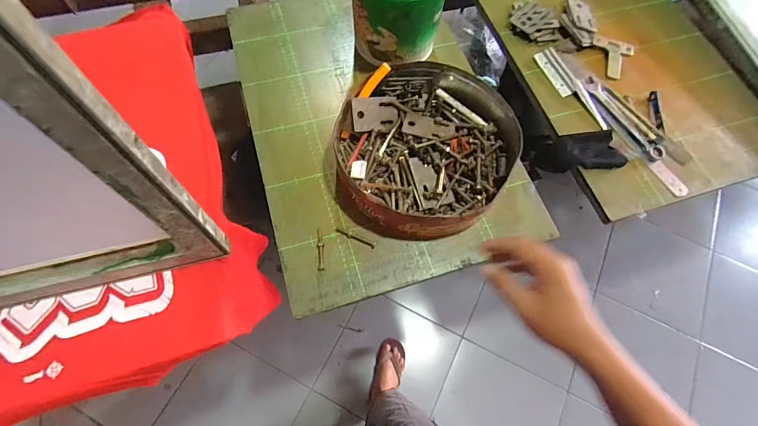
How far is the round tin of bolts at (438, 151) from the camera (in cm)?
56.6
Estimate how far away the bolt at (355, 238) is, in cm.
53.7
